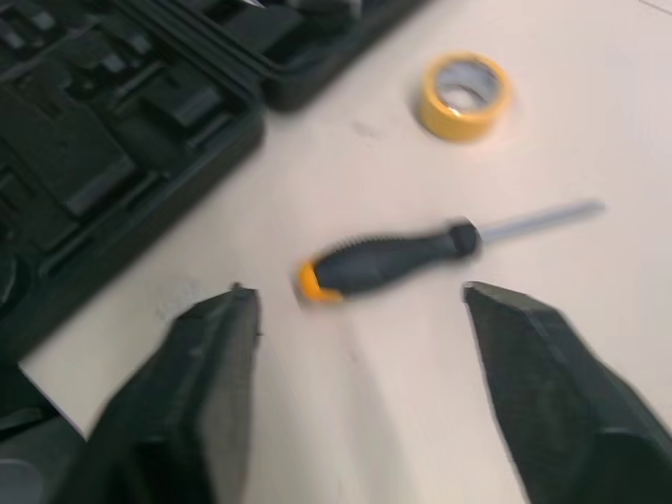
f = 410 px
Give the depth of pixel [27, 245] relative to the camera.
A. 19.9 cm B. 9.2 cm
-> A
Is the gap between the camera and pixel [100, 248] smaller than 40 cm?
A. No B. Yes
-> B
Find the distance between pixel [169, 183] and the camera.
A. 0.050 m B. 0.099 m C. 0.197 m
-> C
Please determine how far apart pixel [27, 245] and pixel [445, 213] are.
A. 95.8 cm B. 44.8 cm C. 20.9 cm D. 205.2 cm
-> C
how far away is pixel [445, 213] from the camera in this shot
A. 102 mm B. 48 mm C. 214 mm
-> C
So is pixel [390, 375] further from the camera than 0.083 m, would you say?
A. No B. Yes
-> B
